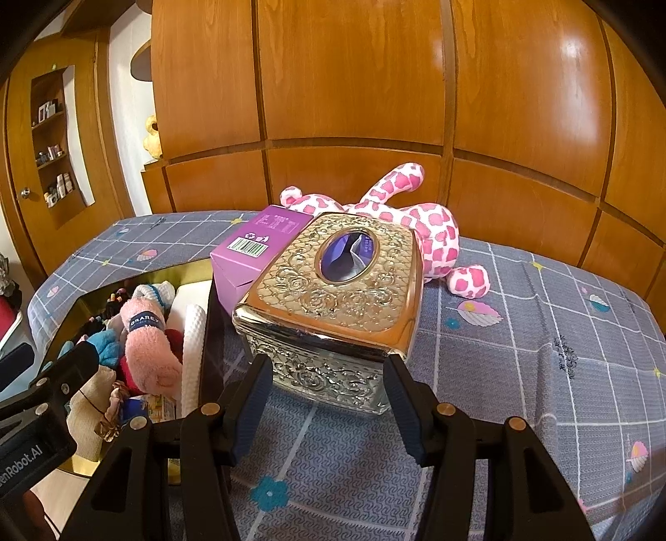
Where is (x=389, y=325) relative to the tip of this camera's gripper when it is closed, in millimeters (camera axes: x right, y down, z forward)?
(35, -16, 17)

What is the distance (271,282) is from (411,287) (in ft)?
0.32

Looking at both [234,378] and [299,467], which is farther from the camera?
[234,378]

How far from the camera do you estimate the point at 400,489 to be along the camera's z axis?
0.14 metres

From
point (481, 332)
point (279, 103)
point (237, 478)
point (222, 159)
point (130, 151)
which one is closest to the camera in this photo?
point (237, 478)

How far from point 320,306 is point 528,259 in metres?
0.45

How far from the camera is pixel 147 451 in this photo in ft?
0.16

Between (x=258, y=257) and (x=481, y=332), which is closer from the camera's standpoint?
(x=258, y=257)

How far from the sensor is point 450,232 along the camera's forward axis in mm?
256

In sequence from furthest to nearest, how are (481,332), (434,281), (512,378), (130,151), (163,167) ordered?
(130,151), (163,167), (434,281), (481,332), (512,378)

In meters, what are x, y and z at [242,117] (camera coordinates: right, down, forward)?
(-0.192, -0.387, 0.458)

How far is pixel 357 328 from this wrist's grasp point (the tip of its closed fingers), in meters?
0.03

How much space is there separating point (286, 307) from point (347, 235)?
0.325ft

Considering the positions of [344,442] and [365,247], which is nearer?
[344,442]

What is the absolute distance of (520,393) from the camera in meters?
0.20

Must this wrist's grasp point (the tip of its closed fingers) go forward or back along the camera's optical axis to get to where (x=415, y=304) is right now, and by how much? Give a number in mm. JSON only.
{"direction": "forward", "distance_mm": 36}

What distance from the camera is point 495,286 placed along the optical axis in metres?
0.33

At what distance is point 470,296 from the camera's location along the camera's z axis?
0.991 feet

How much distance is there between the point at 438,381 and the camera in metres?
0.22

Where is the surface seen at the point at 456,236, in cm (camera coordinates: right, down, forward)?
(14.8, -6.1, 26.2)

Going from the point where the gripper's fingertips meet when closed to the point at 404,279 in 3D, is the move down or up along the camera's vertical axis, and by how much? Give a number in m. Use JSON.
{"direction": "up", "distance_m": 0.043}

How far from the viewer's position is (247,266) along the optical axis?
21.0 centimetres

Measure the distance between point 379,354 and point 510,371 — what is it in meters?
0.20

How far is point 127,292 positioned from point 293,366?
0.31 metres

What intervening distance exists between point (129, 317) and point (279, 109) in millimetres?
473

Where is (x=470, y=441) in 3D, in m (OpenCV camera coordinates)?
(0.041, 0.044, 0.056)

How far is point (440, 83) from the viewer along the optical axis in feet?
1.00
